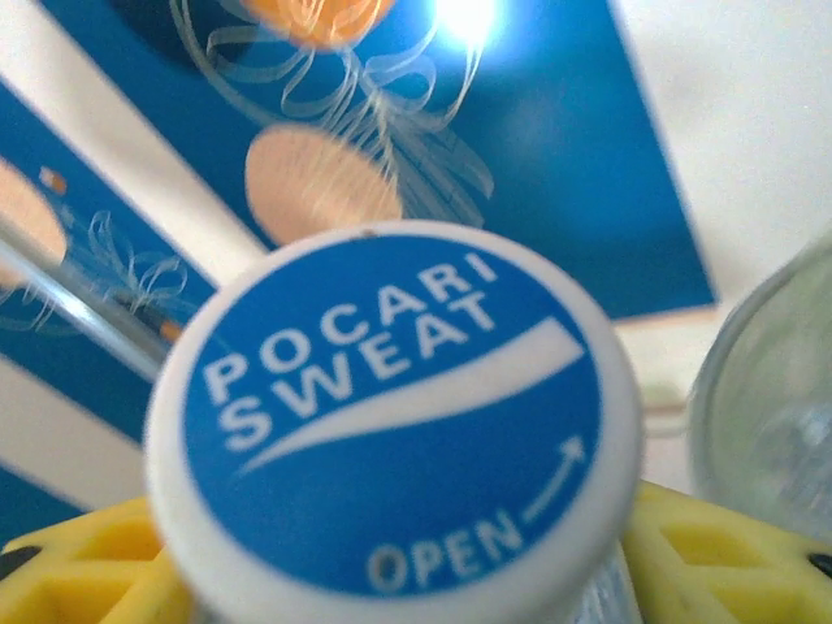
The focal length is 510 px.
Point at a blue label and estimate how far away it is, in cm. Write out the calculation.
Position in the image: (394, 408)
Opposite edges: (185, 416), (599, 416)
Size in the image = 599 − 185 = 414 px
Physical size ≈ 4.8 cm
Distance = focal length × physical size / size in the image = 510 × 4.8 / 414 = 5.9 cm
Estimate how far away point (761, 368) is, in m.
0.24
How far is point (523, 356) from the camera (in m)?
0.06
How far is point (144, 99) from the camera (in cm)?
47.7
